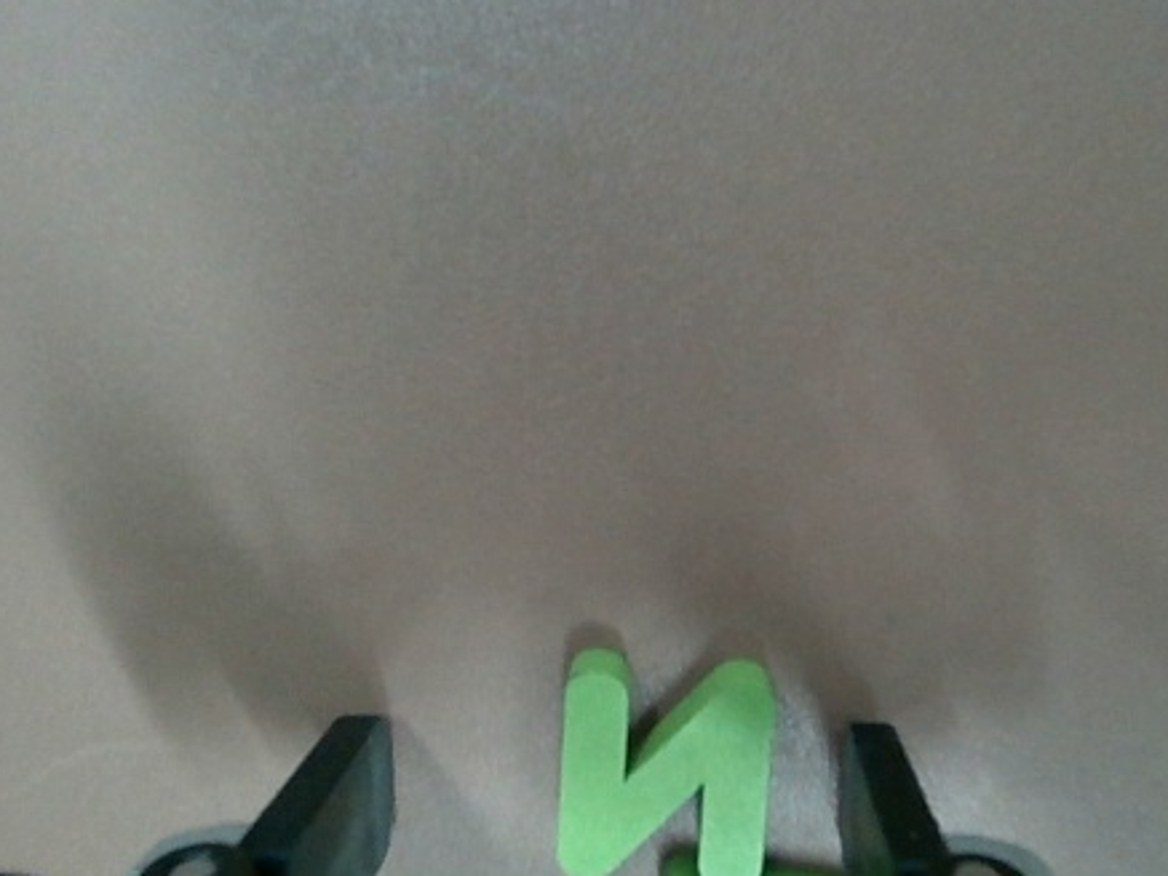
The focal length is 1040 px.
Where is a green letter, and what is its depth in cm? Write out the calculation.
Position in the image: (709, 749)
Opposite edges: (562, 762), (767, 777)
Span in the image = √((767 - 562)² + (777 - 762)²) = 206 px
Real span ≈ 2.9 cm
Depth = focal length · real span / span in the image = 1040 · 2.9 / 206 = 14.6 cm
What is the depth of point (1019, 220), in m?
0.14
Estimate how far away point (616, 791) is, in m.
0.15
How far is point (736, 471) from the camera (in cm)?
14.6
